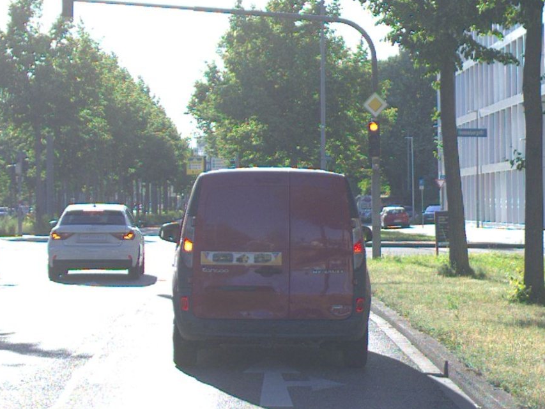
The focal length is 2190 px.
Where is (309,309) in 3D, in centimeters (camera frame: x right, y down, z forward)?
(32, 90, 1882)

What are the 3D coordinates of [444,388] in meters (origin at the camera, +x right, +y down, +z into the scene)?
(1.33, 1.42, 16.91)

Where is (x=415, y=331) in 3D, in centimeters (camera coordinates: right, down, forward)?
(153, 135, 2335)

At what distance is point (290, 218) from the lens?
18.9 meters

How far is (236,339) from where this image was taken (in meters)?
19.5

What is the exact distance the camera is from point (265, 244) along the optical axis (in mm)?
18825

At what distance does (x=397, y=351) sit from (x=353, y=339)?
1.40m

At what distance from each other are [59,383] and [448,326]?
6.42 metres

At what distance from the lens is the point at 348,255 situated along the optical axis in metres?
18.8

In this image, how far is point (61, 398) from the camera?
15691mm

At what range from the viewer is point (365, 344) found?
19366 millimetres

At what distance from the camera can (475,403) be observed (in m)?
15.9

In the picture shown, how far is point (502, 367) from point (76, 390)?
10.9 ft

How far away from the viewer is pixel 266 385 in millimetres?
16920

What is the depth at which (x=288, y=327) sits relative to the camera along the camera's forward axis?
61.6 ft
